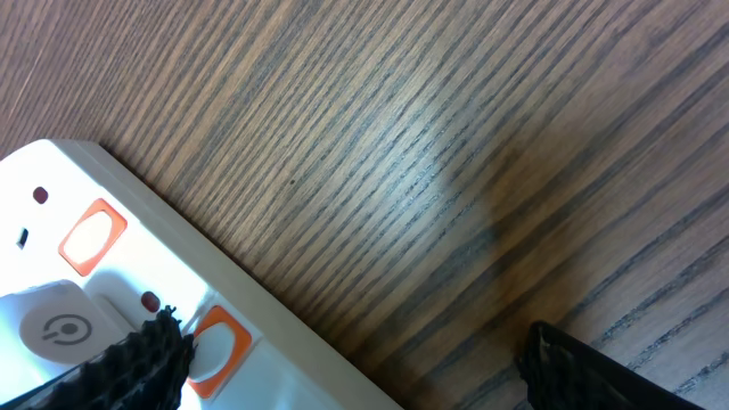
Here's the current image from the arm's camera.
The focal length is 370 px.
**Question:** What distance lies between the orange-framed switch near (x=219, y=344) and the tips of the gripper?
**Answer:** roughly 1.6 in

**Question:** To aim the TCP right at the socket near (x=273, y=382), is that up or down in the image?
**Answer:** down

**Question:** What is the depth value of the socket near (x=273, y=382)?
**Answer:** roughly 3.9 in

**Question:** Need the left-right offset of the socket near (x=273, y=382) wrt the fingertips.
**Answer:** 0.9 in to the left

